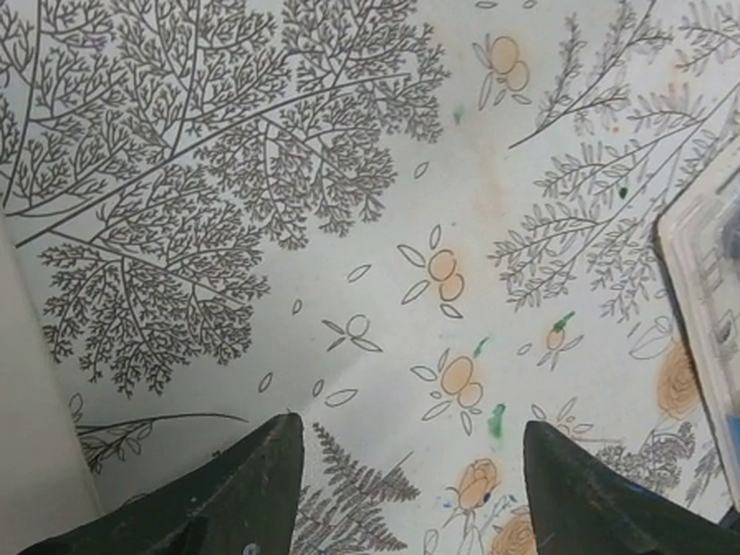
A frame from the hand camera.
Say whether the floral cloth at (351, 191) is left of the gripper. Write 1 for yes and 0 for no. 1
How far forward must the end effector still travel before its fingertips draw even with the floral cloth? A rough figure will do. ~6 centimetres
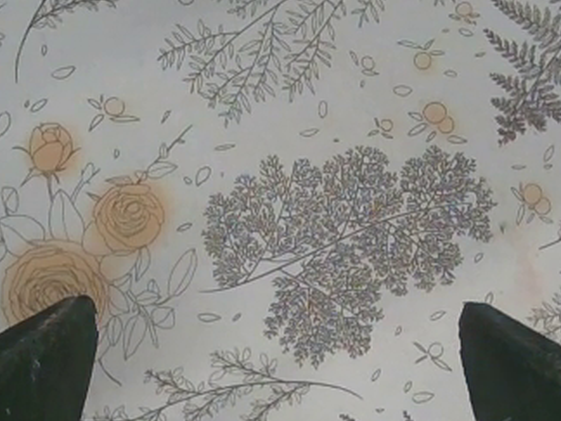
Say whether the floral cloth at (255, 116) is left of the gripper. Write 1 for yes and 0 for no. 1
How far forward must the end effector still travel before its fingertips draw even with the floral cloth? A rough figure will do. ~14 centimetres
